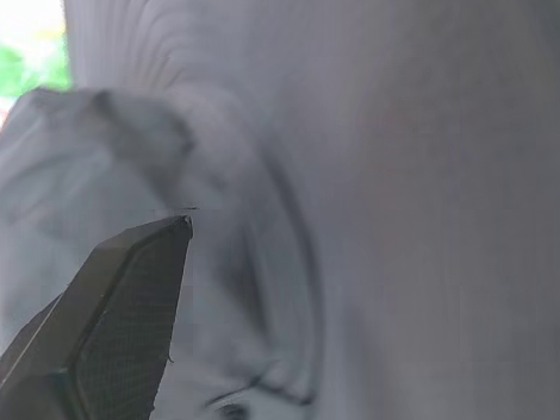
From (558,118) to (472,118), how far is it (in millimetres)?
18

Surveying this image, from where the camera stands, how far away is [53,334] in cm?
6.7

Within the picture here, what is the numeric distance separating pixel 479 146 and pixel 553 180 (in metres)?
0.017

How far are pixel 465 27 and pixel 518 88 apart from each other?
0.061ft

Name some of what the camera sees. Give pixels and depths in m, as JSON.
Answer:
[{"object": "crown", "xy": [82, 168], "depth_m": 0.124}]

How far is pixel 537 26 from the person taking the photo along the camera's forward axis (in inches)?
3.64

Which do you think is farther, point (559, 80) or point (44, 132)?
point (44, 132)

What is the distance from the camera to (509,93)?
0.331 feet

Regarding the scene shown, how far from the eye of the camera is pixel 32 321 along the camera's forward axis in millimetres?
72

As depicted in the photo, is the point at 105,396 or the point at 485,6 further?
the point at 485,6

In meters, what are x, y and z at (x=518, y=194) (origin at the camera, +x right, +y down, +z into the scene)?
(0.053, -0.003, 0.102)

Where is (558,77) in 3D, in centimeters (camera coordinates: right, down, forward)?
(5.7, -2.7, 9.1)

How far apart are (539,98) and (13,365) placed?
0.348 ft

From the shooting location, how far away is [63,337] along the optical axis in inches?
2.60

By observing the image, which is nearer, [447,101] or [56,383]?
[56,383]

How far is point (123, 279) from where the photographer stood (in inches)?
2.95

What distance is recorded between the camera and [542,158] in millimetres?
99

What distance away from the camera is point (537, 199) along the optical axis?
0.098 metres
